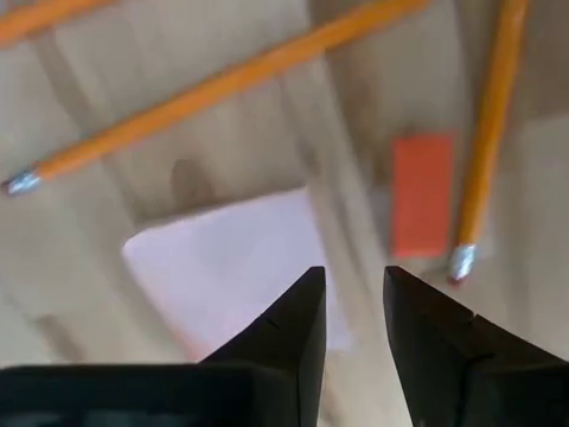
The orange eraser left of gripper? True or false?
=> false
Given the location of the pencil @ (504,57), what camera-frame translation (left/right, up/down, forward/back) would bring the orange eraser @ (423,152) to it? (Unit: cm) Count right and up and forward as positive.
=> [2.2, 2.8, -1.7]
